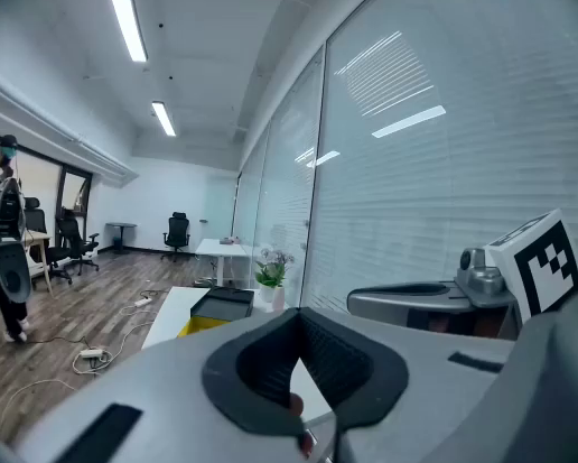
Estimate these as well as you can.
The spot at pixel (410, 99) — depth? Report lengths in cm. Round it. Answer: 33
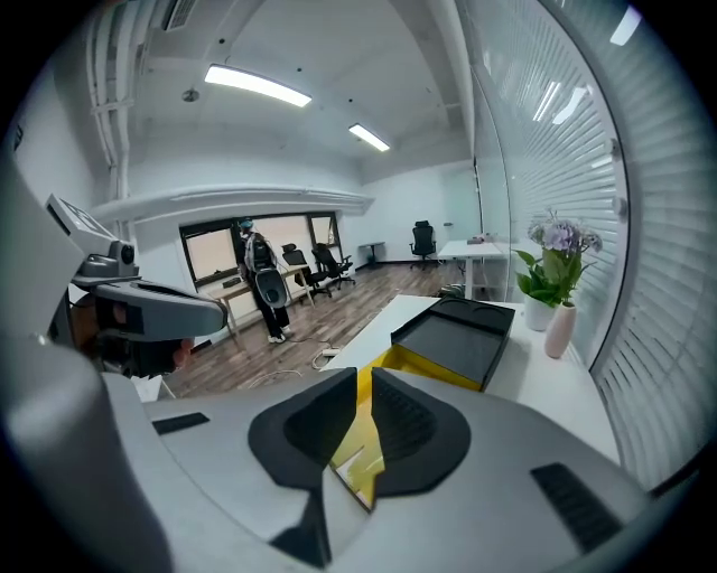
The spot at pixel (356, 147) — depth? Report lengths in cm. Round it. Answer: 351
